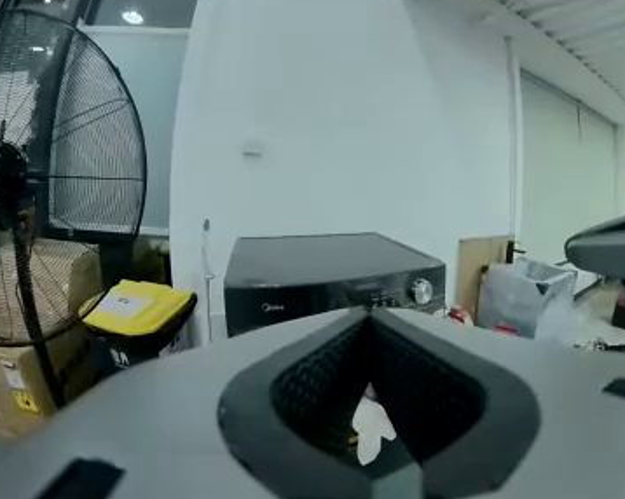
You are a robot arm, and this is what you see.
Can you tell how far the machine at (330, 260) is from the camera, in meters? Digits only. 0.75
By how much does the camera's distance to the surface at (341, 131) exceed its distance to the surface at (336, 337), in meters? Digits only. 1.15
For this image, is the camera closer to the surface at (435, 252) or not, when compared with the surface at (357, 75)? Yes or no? No
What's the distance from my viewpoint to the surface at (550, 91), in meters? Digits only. 1.69
